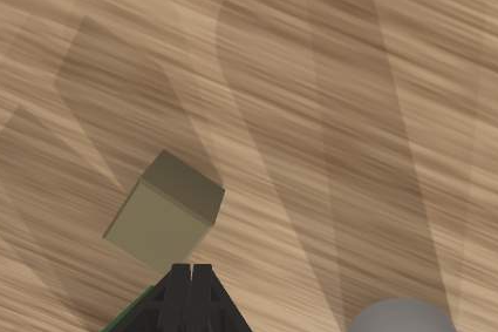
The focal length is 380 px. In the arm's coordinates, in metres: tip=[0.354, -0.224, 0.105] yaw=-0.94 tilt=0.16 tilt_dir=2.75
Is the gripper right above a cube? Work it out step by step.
Cube: at (165, 214)
Going straight down, the gripper lands at: (220, 203)
Gap right in the picture: about -0.016 m
Gap up in the picture: about 0.013 m (measured in the arm's xy plane; from this camera angle, the point appears below the landing spot)
Picture right, in the arm's axes = (cos(yaw), sin(yaw)) = (cos(-0.94), sin(-0.94)) = (0.590, -0.808)
Picture up, in the arm's axes = (-sin(yaw), cos(yaw)) = (0.808, 0.590)
Move = gap right * picture right + gap up * picture up = -0.016 * (0.590, -0.808) + 0.013 * (0.808, 0.590) = (0.001, 0.021) m
Target = tip + move = (0.354, -0.224) + (0.001, 0.021) = (0.355, -0.203) m
Distance to move = sqrt(0.001^2 + 0.021^2) = 0.021 m
Lined up (within 0.02 m)? 0.021 >= 0.02, so no
